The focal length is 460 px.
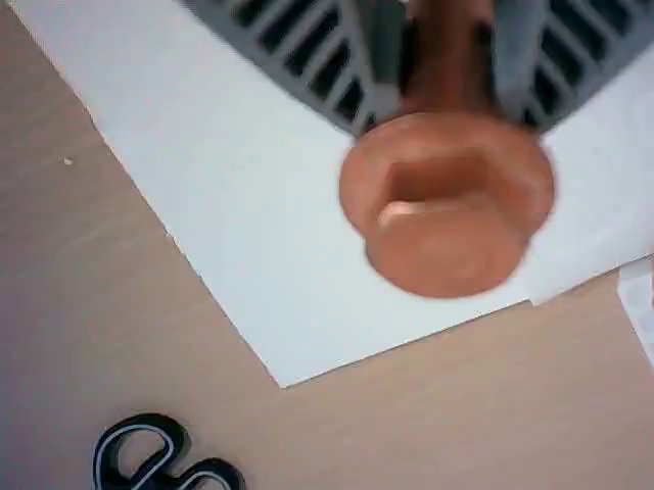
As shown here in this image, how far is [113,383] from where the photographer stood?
1.021ft

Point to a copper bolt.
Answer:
[447,204]

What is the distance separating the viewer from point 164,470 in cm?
30.3

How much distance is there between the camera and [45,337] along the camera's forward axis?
309 mm
